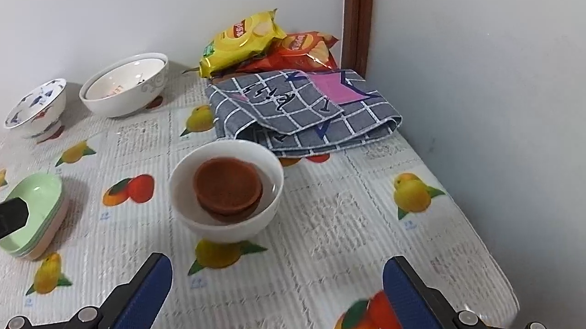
From where the picture was taken, the white round bowl at x=226, y=232 is about 25cm away.
The true width of the white round bowl at x=226, y=232 is 12cm.
